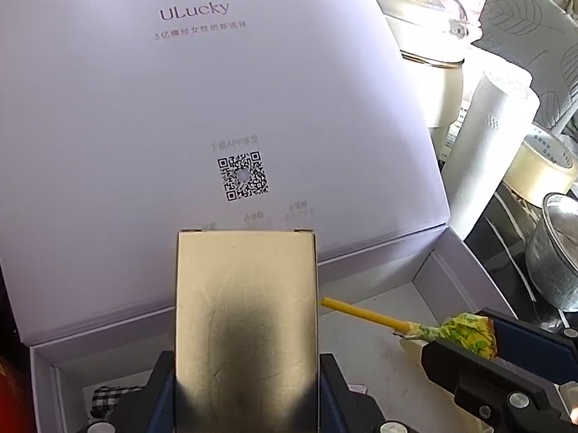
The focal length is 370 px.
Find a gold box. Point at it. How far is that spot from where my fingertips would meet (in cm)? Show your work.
Where the fingertips would meet: at (242, 362), depth: about 13.1 cm
Gold box: at (246, 291), depth: about 10.9 cm
Ahead = object depth - fingertip depth = 10.9 - 13.1 = -2.2 cm
Right of the fingertips: about 0.1 cm
Down from the fingertips: about -2.7 cm
Straight-line distance = sqrt(ahead^2 + right^2 + down^2) = sqrt((-2.2)^2 + 0.1^2 + (-2.7)^2) = 3.5 cm
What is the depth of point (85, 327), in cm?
14.0
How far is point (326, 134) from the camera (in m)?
0.159
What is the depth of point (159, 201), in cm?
14.5
